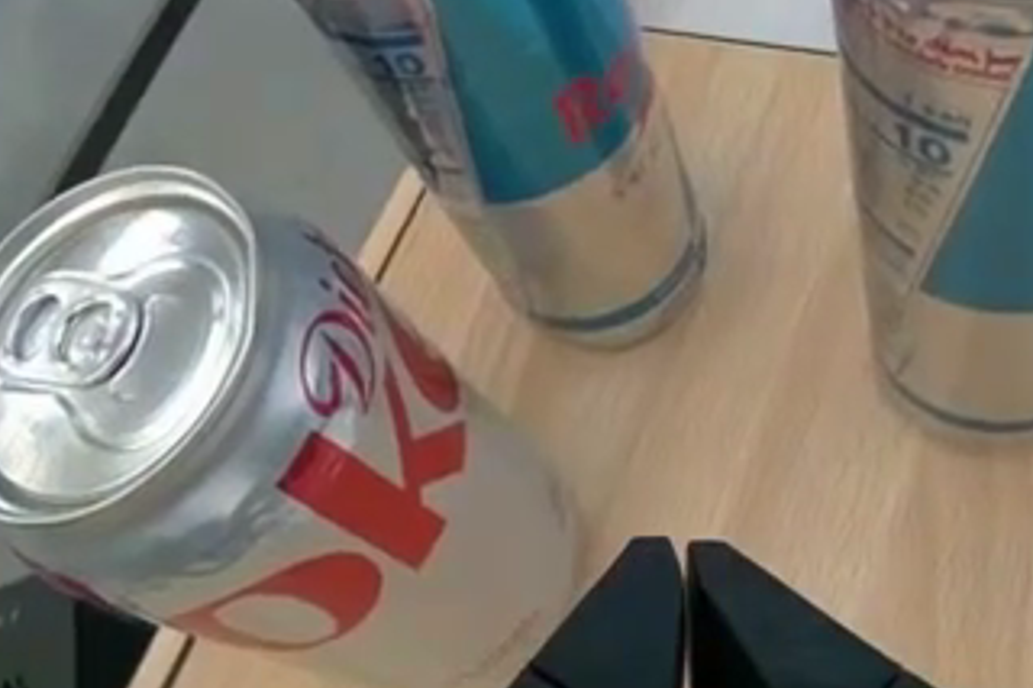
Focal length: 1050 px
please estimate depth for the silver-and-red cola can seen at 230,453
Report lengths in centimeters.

Around 13.2cm.

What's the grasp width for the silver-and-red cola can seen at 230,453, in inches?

Somewhere near 2.2in.

